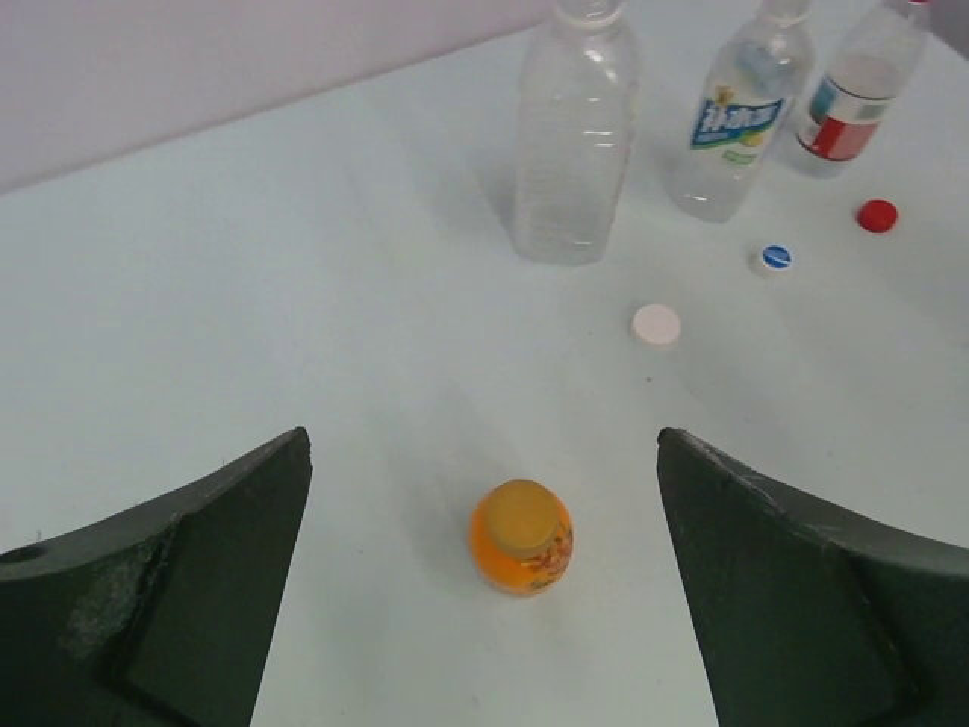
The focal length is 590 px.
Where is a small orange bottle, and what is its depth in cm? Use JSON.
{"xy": [520, 538], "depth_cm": 31.2}
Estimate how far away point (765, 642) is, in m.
0.090
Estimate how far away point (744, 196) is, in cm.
53.1
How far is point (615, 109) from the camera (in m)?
0.395
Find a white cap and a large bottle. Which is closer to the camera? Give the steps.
White cap: at (657, 326), depth ≈ 49.2 cm
Large bottle: at (580, 76), depth ≈ 37.9 cm
Compare the depths: 37.9 < 49.2
Closer to the camera: large bottle
